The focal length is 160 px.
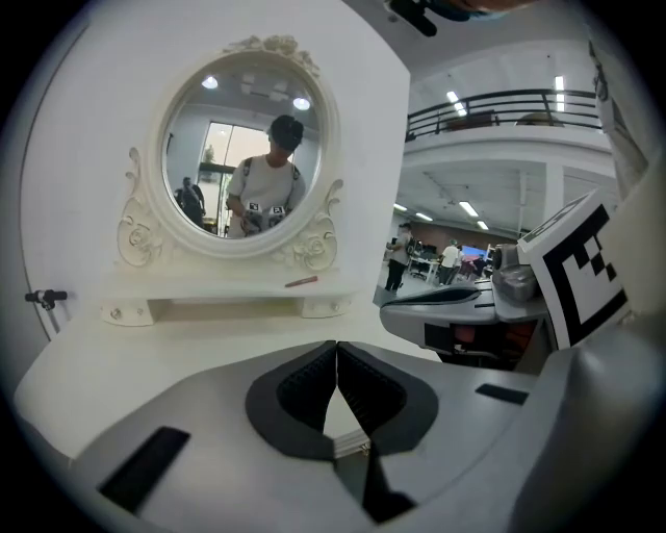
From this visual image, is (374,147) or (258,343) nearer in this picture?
(258,343)

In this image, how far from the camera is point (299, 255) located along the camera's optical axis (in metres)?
0.483

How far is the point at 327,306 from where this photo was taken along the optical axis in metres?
0.436

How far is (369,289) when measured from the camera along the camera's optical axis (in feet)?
2.529

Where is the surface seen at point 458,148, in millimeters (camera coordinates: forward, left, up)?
(1657, -1825, 1709)

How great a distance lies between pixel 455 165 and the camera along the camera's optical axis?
6.116 feet

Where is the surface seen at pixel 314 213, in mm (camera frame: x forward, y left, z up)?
(463, 61, 151)

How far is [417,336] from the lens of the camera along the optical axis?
0.108 m

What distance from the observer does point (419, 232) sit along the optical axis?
4.888m

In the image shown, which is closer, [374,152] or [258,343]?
[258,343]

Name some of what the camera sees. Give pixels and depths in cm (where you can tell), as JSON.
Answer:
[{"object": "mirror", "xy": [247, 156]}, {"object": "shelf", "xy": [225, 305], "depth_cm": 39.1}, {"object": "pencil", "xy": [301, 281], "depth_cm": 43.0}]

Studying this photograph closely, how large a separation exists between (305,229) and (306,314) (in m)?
0.252

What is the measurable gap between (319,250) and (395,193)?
499mm

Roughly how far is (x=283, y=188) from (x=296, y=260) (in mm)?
223

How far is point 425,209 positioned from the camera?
4.280 meters

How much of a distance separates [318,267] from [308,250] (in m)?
0.073

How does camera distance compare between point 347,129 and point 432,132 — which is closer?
point 347,129

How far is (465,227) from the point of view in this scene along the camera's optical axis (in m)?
4.284
